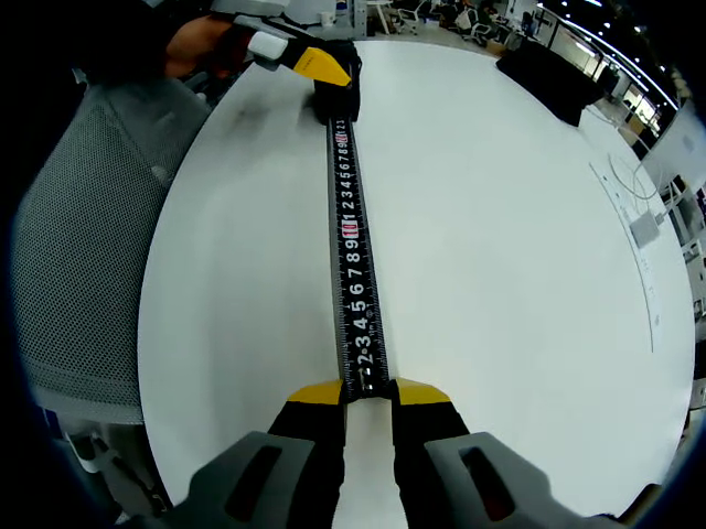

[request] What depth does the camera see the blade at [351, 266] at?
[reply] Around 136 millimeters
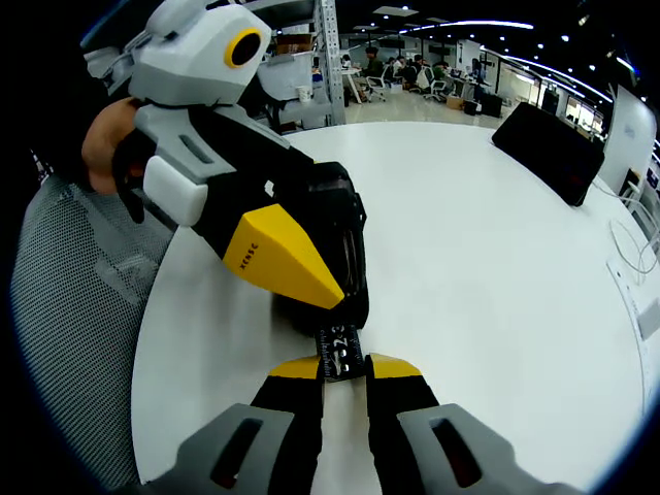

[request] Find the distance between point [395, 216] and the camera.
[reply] Around 198 millimeters
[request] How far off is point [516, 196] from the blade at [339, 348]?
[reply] Around 279 millimeters
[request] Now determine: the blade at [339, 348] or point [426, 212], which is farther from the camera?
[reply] Point [426, 212]
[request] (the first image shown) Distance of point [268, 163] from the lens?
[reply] Around 186 millimeters
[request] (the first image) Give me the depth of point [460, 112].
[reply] Around 213 millimeters
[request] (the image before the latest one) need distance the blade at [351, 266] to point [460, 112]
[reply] Around 234 millimeters
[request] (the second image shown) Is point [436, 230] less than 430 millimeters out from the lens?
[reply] Yes
